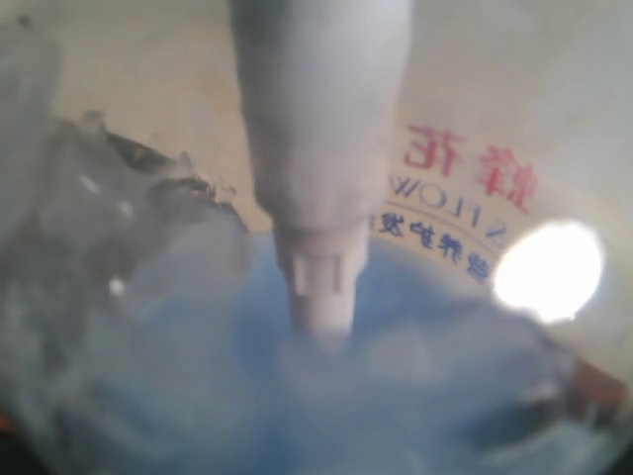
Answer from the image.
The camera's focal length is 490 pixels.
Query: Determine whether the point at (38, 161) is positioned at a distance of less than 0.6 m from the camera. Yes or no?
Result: yes
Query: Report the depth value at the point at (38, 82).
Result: 0.323 m
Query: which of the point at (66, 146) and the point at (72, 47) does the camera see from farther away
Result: the point at (72, 47)
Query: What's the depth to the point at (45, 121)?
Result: 0.281 m
